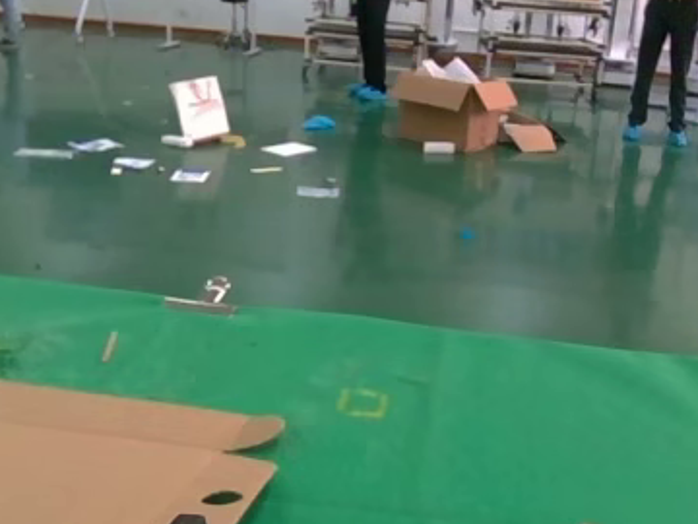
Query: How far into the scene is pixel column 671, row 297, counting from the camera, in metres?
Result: 2.441
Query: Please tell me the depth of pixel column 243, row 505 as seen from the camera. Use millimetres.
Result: 483
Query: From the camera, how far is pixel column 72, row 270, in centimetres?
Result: 262.5
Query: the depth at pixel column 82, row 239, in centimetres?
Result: 284.2
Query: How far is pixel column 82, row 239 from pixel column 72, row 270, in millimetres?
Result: 247
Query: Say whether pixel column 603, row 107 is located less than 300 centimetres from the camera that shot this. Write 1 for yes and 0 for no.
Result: 0
